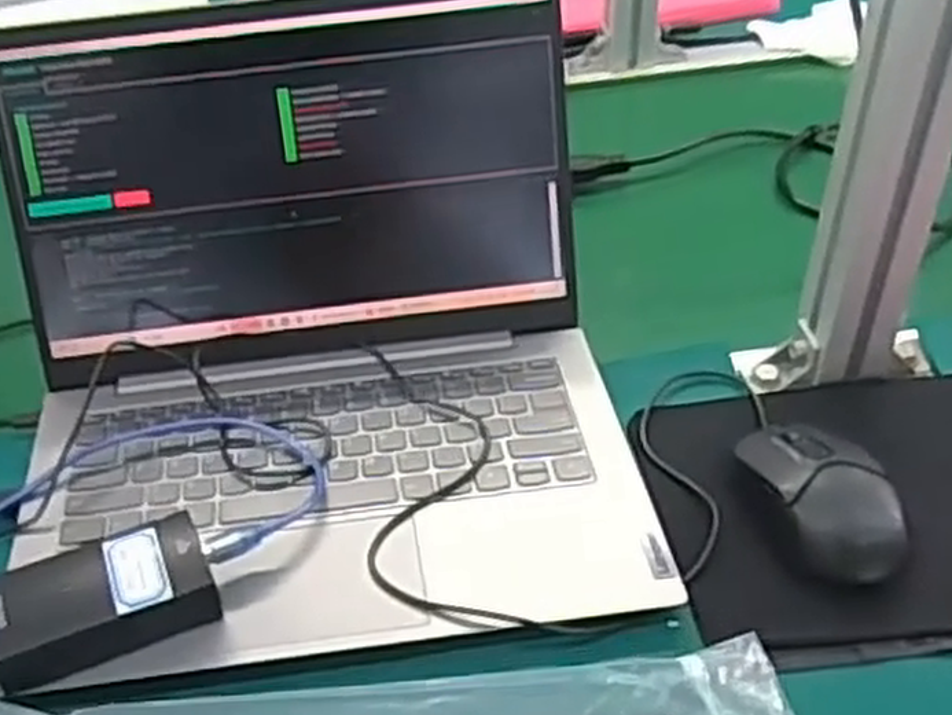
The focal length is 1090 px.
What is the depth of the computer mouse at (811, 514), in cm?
53.5
